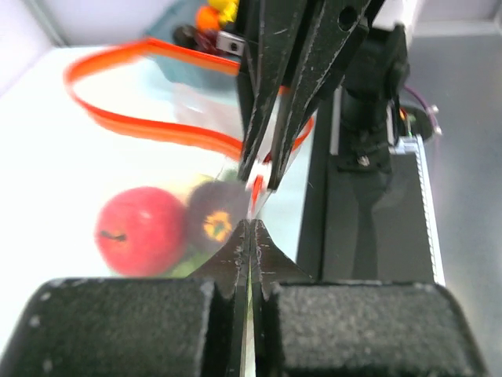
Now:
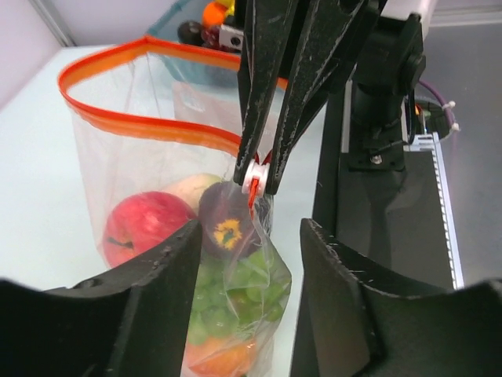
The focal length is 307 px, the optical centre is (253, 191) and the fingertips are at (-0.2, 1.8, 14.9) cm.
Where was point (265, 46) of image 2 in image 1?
[271, 56]
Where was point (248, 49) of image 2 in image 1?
[250, 57]
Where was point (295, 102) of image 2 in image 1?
[297, 108]
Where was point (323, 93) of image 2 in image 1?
[316, 99]
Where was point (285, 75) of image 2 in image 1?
[286, 82]
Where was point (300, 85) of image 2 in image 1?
[302, 92]
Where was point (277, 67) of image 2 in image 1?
[281, 76]
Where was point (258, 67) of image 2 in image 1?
[265, 74]
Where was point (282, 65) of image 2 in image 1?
[286, 74]
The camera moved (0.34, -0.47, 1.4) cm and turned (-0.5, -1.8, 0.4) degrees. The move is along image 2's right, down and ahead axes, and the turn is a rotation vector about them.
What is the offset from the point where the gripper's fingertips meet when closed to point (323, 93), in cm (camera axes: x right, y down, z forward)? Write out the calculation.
Match in image 1: (316, 99)
Lens distortion: small
Corrected for the turn = (316, 99) rotated by (0.5, 1.8, -0.4) degrees = (326, 95)
Shift in x = 326 - 323 = 3 px, too small to triangulate
Estimated depth ~ 18.0 cm
Right of the camera = (x - centre x) * depth / focal length = (323 - 253) * 18.0 / 307 = 4.1 cm
Down from the camera = (y - centre y) * depth / focal length = (93 - 191) * 18.0 / 307 = -5.7 cm
Offset = (right, down, depth) - fingertips = (4.1, -5.7, 18.0) - (-0.2, 1.8, 14.9) = (4.3, -7.5, 3.1) cm
Between the fingers? no
